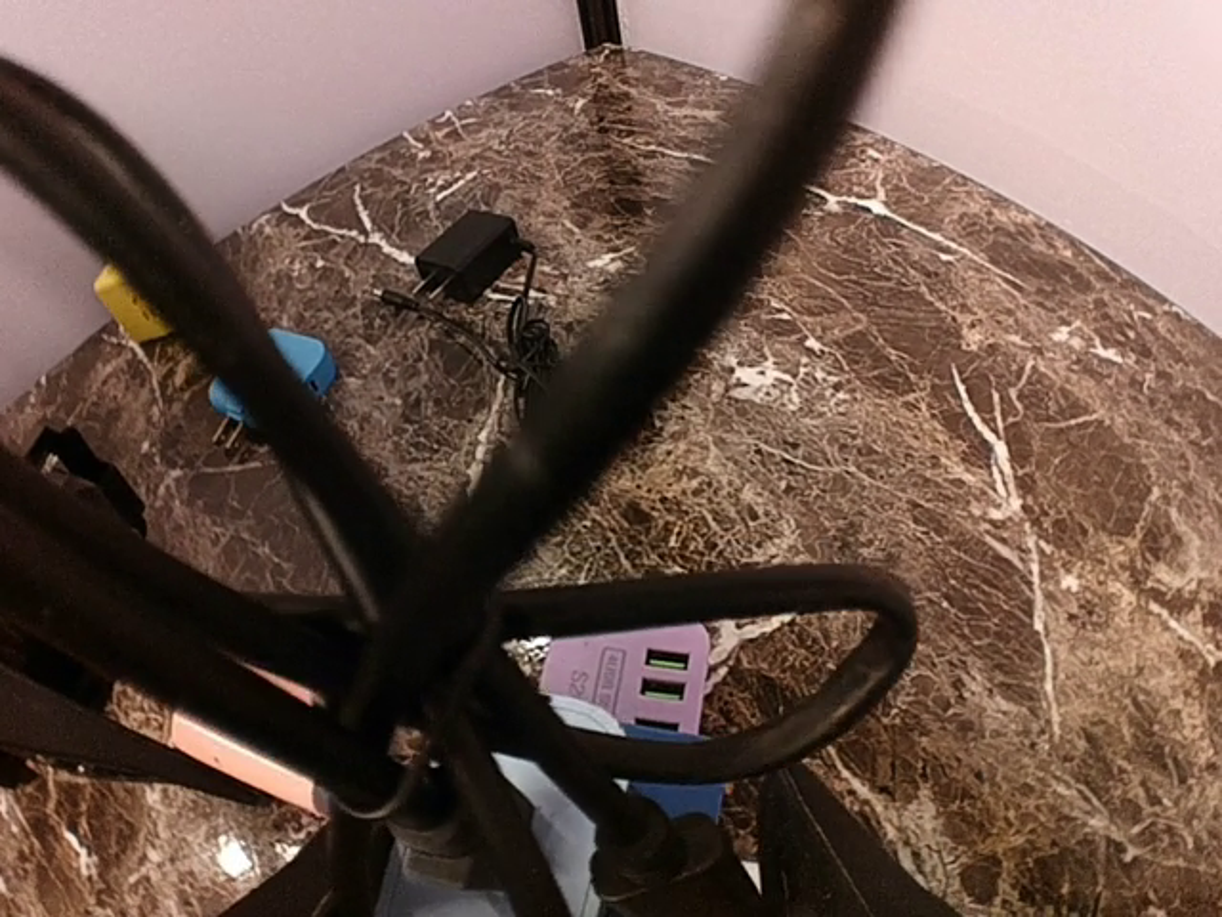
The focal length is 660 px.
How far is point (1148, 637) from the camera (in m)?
0.185
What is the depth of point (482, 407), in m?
0.297
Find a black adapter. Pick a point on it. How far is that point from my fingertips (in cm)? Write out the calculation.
Where the fingertips would meet: pixel (595, 793), depth ≈ 9.4 cm
Black adapter: pixel (478, 249), depth ≈ 32.9 cm
Ahead = object depth - fingertip depth = 32.9 - 9.4 = 23.5 cm
Right of the fingertips ≈ -6.1 cm
Down from the fingertips ≈ -16.3 cm
Straight-line distance = sqrt(ahead^2 + right^2 + down^2) = sqrt(23.5^2 + (-6.1)^2 + (-16.3)^2) = 29.2 cm
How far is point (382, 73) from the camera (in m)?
0.491
